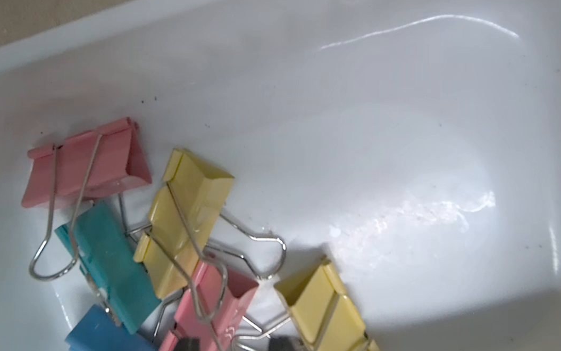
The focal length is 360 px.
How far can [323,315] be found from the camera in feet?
0.481

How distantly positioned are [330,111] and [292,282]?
0.214 ft

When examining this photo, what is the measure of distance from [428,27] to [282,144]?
0.063m

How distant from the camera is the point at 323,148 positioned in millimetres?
140

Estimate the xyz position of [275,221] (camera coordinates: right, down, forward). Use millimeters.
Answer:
(-3, 17, 148)

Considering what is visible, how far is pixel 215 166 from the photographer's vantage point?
0.467ft

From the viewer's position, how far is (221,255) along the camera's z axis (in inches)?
5.95

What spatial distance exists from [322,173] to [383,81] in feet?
0.127

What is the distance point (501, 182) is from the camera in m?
0.141

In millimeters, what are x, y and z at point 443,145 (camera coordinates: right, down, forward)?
(58, -11, 138)

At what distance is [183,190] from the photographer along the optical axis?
0.452ft

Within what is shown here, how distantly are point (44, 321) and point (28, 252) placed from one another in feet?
0.100

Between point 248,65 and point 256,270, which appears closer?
point 248,65

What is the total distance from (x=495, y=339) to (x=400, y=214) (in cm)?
6.2

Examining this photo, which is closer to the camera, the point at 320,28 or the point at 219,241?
the point at 320,28

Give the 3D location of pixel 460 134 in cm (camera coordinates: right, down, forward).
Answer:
(6.4, -1.4, 13.7)

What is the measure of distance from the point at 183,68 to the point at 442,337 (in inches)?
5.71

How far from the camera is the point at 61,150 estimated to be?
5.47 inches

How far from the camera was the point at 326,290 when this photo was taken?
14.7 cm

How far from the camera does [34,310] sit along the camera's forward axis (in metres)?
0.149
